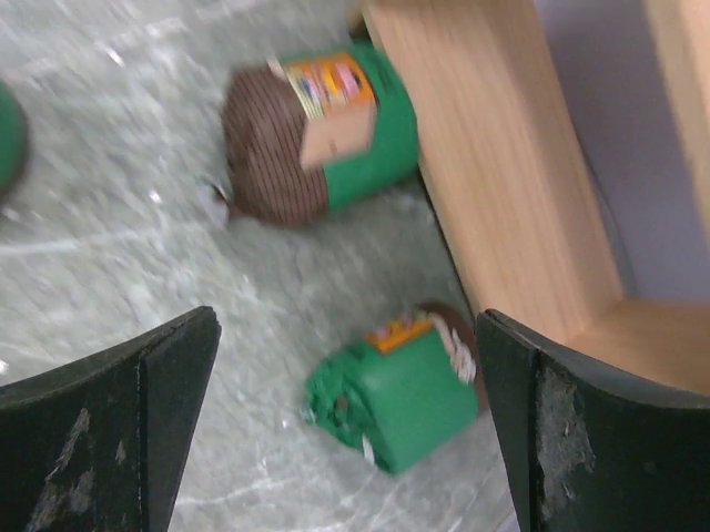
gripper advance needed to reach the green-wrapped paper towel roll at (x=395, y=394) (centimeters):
5.1
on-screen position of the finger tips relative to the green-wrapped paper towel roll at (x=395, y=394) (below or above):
above
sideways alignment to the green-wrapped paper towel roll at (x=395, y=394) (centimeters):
right 2.7
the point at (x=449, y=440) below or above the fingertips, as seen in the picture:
below
